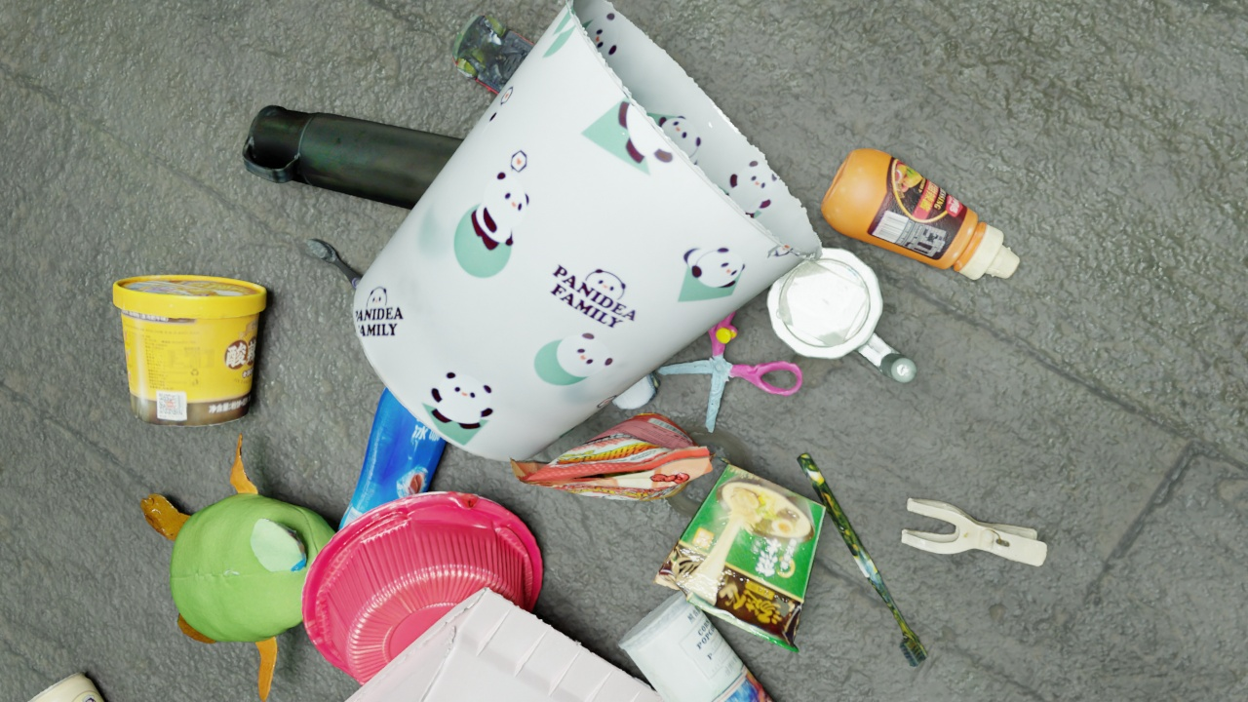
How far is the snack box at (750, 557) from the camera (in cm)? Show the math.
Edge pixels: (661, 565), (797, 627)
True span across the view ≈ 11.4 cm
Apparent span = √((797 - 661)² + (627 - 565)²) = 149 px
Focal length ≈ 890 px
Depth = focal length × true span / apparent span = 890 × 11.4 / 149 = 68.1 cm
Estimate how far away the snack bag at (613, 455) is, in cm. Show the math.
Edge pixels: (520, 481), (675, 422)
True span across the view ≈ 11.9 cm
Apparent span = √((675 - 520)² + (481 - 422)²) = 166 px
Depth = focal length × true span / apparent span = 890 × 11.9 / 166 = 63.8 cm
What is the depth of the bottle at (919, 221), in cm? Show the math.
Edge pixels: (833, 179), (1018, 264)
True span across the view ≈ 15.3 cm
Apparent span = √((1018 - 833)² + (264 - 179)²) = 204 px
Depth = focal length × true span / apparent span = 890 × 15.3 / 204 = 66.8 cm
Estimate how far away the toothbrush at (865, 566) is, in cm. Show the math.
Edge pixels: (802, 454), (920, 663)
True span across the view ≈ 19.0 cm
Apparent span = √((920 - 802)² + (663 - 454)²) = 240 px
Depth = focal length × true span / apparent span = 890 × 19.0 / 240 = 70.5 cm
